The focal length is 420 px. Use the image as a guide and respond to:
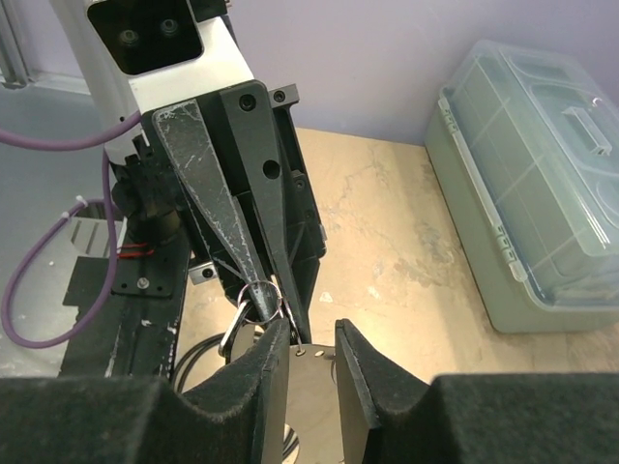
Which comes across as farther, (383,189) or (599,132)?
(383,189)

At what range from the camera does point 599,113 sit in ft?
1.896

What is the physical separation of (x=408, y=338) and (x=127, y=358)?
339 millimetres

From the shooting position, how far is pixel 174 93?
0.682ft

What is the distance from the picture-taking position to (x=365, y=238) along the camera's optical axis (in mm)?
631

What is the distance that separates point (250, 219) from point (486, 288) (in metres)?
0.490

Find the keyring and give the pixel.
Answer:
[258,289]

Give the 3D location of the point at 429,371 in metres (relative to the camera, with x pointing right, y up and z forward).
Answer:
(0.152, -0.176, 0.523)

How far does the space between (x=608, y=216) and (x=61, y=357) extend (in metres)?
0.604

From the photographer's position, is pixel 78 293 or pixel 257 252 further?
pixel 78 293

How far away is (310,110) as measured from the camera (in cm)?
75.9

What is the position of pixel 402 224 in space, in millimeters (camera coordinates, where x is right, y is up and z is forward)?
(148, 11, 664)

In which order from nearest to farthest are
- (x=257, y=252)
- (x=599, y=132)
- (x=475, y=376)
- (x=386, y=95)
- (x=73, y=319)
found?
(x=475, y=376)
(x=257, y=252)
(x=73, y=319)
(x=599, y=132)
(x=386, y=95)

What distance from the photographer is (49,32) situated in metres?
0.636

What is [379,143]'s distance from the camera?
2.542ft

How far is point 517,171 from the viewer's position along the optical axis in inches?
21.14

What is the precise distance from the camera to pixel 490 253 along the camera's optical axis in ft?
1.873

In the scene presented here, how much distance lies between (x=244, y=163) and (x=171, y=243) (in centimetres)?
38.0
